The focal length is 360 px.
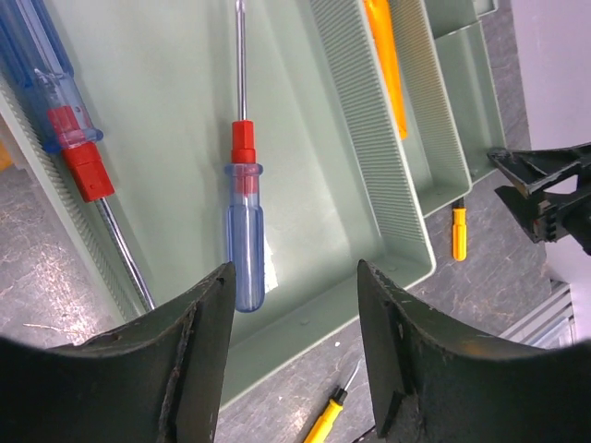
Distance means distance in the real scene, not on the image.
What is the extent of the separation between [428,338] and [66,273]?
36.0 centimetres

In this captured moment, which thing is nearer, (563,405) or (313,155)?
(563,405)

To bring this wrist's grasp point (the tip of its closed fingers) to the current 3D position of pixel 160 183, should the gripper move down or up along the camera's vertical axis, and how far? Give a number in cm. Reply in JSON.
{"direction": "up", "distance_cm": 4.0}

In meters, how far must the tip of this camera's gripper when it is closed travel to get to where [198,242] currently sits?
0.073

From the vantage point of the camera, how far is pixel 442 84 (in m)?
0.300

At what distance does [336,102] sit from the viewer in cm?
22.7

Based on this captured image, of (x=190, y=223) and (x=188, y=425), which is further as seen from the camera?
(x=190, y=223)

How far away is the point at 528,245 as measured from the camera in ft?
2.118

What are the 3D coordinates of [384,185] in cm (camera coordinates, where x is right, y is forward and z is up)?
(5.2, 22.7, 2.3)

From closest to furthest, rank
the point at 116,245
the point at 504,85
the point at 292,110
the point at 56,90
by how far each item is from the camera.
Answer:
the point at 56,90, the point at 116,245, the point at 292,110, the point at 504,85

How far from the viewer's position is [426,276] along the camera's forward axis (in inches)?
8.78

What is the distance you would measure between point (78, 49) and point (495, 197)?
606 mm

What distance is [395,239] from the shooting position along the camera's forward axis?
0.790ft

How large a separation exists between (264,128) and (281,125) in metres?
0.011

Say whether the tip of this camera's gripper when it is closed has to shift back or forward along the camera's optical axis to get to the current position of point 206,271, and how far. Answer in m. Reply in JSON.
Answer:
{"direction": "forward", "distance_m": 0.052}

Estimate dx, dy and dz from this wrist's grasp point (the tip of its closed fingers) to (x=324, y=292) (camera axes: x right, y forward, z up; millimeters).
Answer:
(17, 89, -26)

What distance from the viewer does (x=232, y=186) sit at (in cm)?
19.7

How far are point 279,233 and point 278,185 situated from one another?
1.14 inches

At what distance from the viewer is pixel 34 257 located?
1.059 feet

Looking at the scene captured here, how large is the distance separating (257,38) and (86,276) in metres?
0.276

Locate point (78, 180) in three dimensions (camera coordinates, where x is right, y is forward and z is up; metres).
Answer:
(-0.099, 0.158, 0.019)

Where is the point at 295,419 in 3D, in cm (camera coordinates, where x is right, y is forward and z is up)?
(-0.7, 45.9, -25.2)

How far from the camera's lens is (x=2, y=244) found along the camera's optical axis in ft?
1.023

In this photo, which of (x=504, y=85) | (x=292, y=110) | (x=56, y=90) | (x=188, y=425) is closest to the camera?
(x=188, y=425)

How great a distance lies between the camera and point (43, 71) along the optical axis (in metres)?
0.146

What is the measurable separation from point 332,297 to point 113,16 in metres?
0.191

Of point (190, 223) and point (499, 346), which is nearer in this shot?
point (499, 346)
